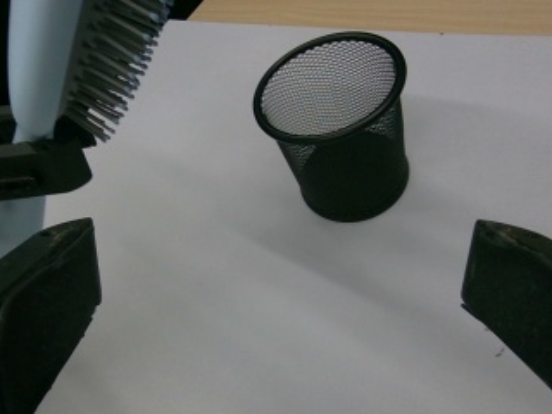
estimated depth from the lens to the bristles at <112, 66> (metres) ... 0.135
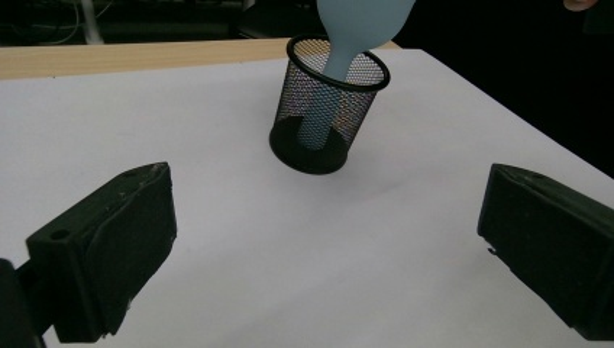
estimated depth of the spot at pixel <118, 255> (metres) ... 0.065
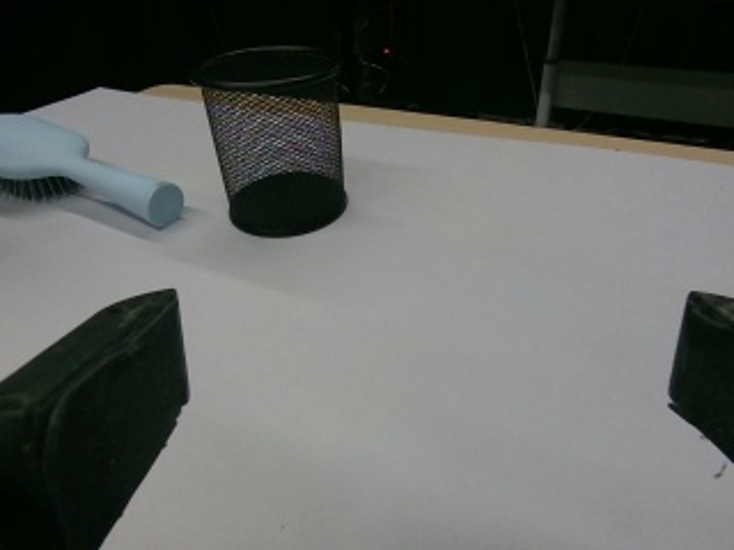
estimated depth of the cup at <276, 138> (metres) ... 0.289
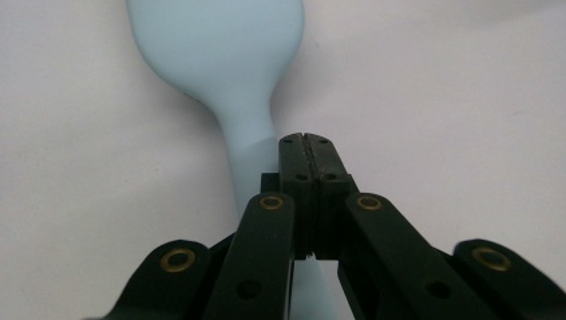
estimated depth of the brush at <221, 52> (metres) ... 0.101
